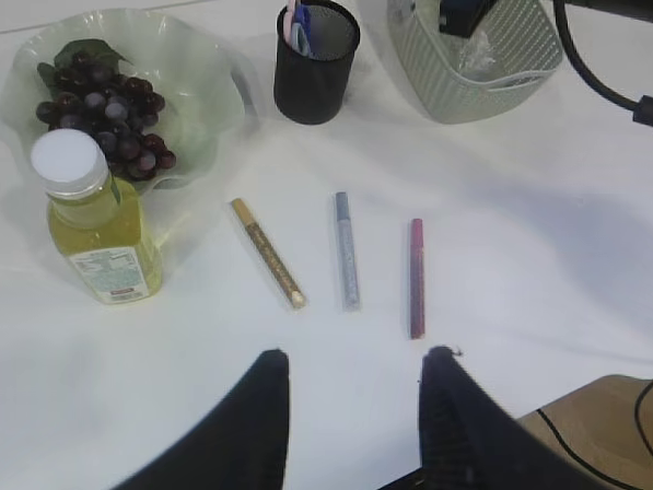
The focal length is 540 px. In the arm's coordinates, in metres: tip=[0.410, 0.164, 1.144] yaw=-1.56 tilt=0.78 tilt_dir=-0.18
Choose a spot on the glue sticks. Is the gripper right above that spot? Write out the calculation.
Glue sticks: pixel (346, 264)
Spot straight below the gripper: (267, 450)
Gap right in the picture ≈ 0.067 m
Gap up in the picture ≈ 0.175 m
Picture right, in the arm's axes = (cos(yaw), sin(yaw)) = (cos(-1.56), sin(-1.56)) = (0.011, -1.000)
Picture up, in the arm's axes = (-sin(yaw), cos(yaw)) = (1.000, 0.011)
Move = gap right * picture right + gap up * picture up = 0.067 * (0.011, -1.000) + 0.175 * (1.000, 0.011) = (0.176, -0.065) m
Target = tip + move = (0.410, 0.164) + (0.176, -0.065) = (0.586, 0.099) m
Distance to move = sqrt(0.176^2 + (-0.065)^2) = 0.188 m
Lined up (within 0.02 m)? 0.188 >= 0.02, so no
